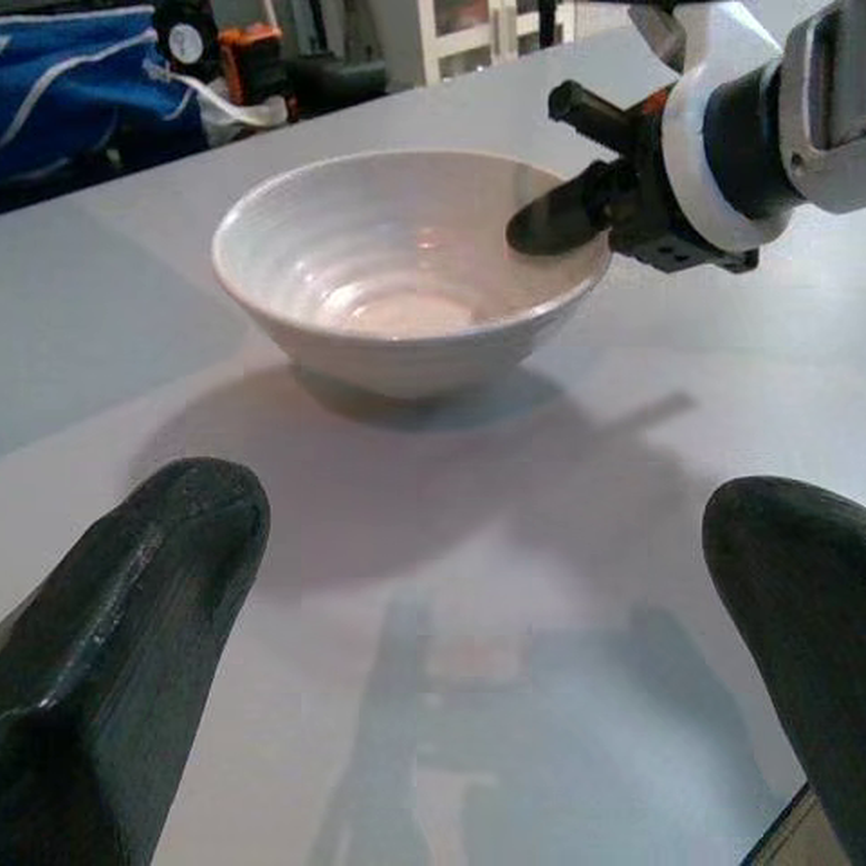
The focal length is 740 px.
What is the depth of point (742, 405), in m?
0.311
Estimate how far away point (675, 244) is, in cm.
26.9
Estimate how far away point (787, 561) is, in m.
0.083
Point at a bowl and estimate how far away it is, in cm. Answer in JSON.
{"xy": [370, 260], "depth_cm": 36.6}
